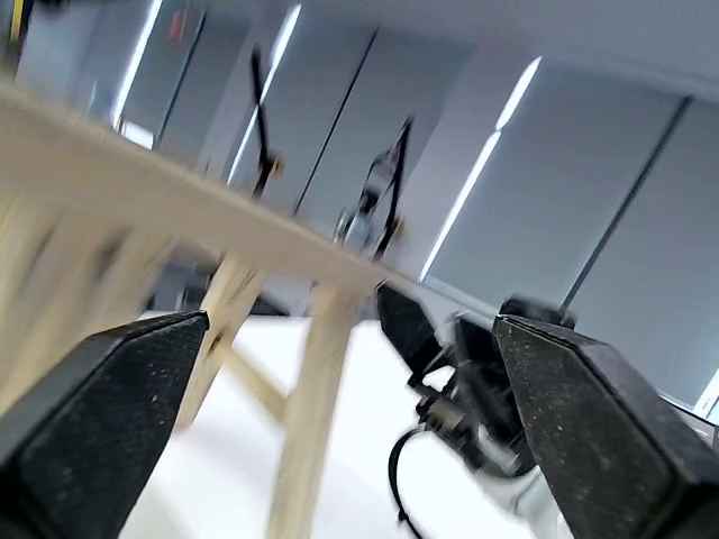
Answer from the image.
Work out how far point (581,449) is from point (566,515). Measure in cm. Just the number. 1.6
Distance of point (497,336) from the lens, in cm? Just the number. 9.7
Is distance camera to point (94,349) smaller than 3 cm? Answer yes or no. no
